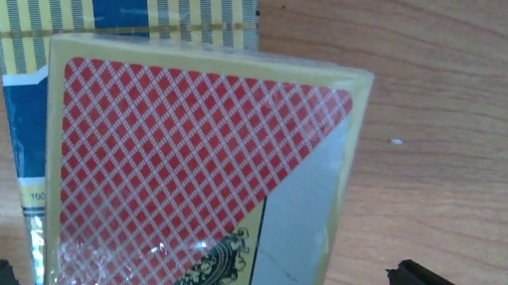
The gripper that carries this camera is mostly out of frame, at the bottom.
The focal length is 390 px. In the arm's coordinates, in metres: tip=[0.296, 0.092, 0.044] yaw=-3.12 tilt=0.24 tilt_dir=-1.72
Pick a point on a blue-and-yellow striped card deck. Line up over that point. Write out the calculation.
Blue-and-yellow striped card deck: at (117, 5)
Spot straight below the gripper: (202, 281)
Offset right in the picture ≈ -0.021 m
Offset up in the picture ≈ 0.066 m
Picture right, in the arm's axes = (cos(yaw), sin(yaw)) = (cos(-3.12), sin(-3.12)) = (-1.000, -0.022)
Picture up, in the arm's axes = (-sin(yaw), cos(yaw)) = (0.022, -1.000)
Move = offset right × picture right + offset up × picture up = -0.021 × (-1.000, -0.022) + 0.066 × (0.022, -1.000) = (0.022, -0.066) m
Target = tip + move = (0.296, 0.092) + (0.022, -0.066) = (0.318, 0.026) m
Distance to move = √(0.022² + (-0.066)²) = 0.070 m
Lined up to begin with (within 0.02 m)? 0.070 ≥ 0.02, so no
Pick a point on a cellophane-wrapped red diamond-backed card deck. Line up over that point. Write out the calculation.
Cellophane-wrapped red diamond-backed card deck: at (198, 204)
Spot straight below the gripper: (202, 281)
Offset right in the picture ≈ -0.001 m
Offset up in the picture ≈ 0.024 m
Picture right, in the arm's axes = (cos(yaw), sin(yaw)) = (cos(-3.12), sin(-3.12)) = (-1.000, -0.022)
Picture up, in the arm's axes = (-sin(yaw), cos(yaw)) = (0.022, -1.000)
Move = offset right × picture right + offset up × picture up = -0.001 × (-1.000, -0.022) + 0.024 × (0.022, -1.000) = (0.002, -0.024) m
Target = tip + move = (0.296, 0.092) + (0.002, -0.024) = (0.298, 0.068) m
Distance to move = √(0.002² + (-0.024)²) = 0.024 m
Lined up to begin with (within 0.02 m)? 0.024 ≥ 0.02, so no
